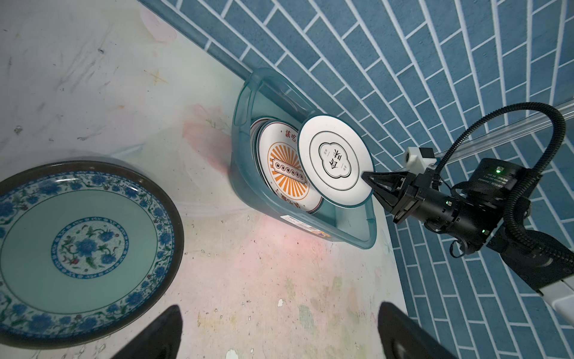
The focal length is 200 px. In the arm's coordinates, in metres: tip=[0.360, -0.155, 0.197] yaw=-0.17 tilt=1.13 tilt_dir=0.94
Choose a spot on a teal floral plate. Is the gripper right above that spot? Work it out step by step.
Teal floral plate: pixel (92, 229)
Going straight down, the gripper lands at: (161, 305)
Offset right in the image ~ -0.078 m
Offset up in the image ~ 0.063 m
Image right, in the arm's axes = (cos(yaw), sin(yaw)) = (cos(-0.17), sin(-0.17)) = (0.986, -0.169)
Image up, in the arm's axes = (-sin(yaw), cos(yaw)) = (0.169, 0.986)
Move = offset right * image right + offset up * image up = -0.078 * (0.986, -0.169) + 0.063 * (0.169, 0.986) = (-0.066, 0.075) m
Goal = tip + move = (0.360, -0.155) + (-0.066, 0.075) = (0.294, -0.080) m
Distance to move = sqrt((-0.066)**2 + 0.075**2) = 0.100 m
Lined up (within 0.02 m)? 0.100 >= 0.02, so no
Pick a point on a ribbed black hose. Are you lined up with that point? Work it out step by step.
Ribbed black hose: pixel (515, 226)
Going straight down, the gripper lands at: (161, 305)
Offset right in the image ~ 0.316 m
Offset up in the image ~ 0.083 m
Image right, in the arm's axes = (cos(yaw), sin(yaw)) = (cos(-0.17), sin(-0.17)) = (0.986, -0.169)
Image up, in the arm's axes = (-sin(yaw), cos(yaw)) = (0.169, 0.986)
Move = offset right * image right + offset up * image up = 0.316 * (0.986, -0.169) + 0.083 * (0.169, 0.986) = (0.326, 0.028) m
Goal = tip + move = (0.360, -0.155) + (0.326, 0.028) = (0.686, -0.127) m
Distance to move = sqrt(0.326**2 + 0.028**2) = 0.327 m
Lined up (within 0.02 m)? 0.327 >= 0.02, so no
